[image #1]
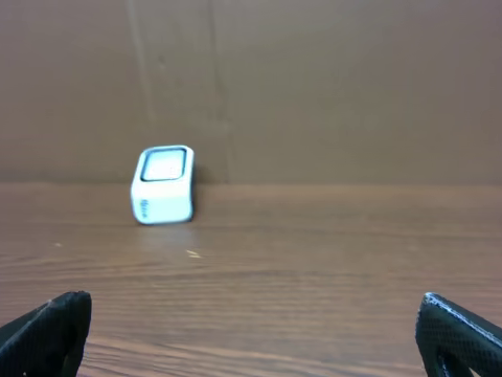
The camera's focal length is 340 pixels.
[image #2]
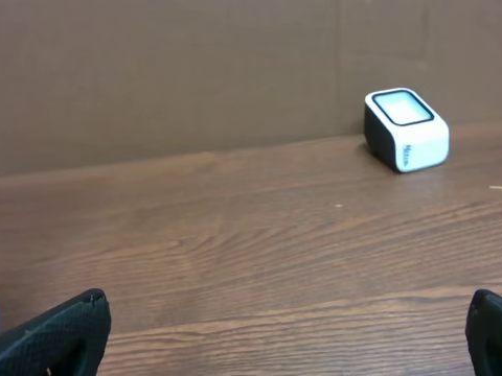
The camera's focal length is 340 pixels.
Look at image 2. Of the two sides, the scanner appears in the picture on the right.
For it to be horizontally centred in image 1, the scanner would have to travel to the right.
